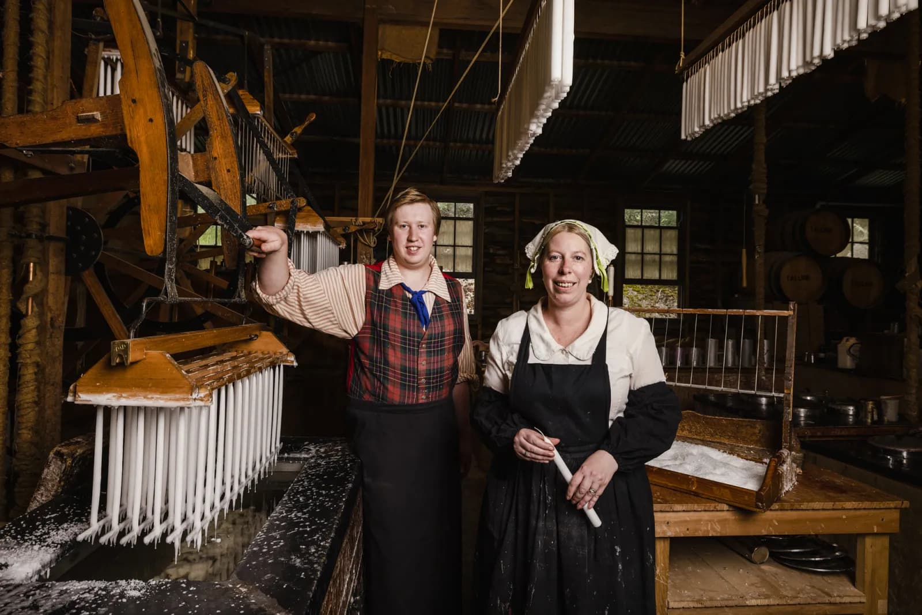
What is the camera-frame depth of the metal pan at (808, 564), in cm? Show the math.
Edge pixels: (778, 563), (853, 563)
Real span across the view ≈ 35.8 cm
Span in the image = 853 - 778 = 75 px
Focal length ≈ 530 px
Distance = focal length · real span / span in the image = 530 · 35.8 / 75 = 253.0 cm
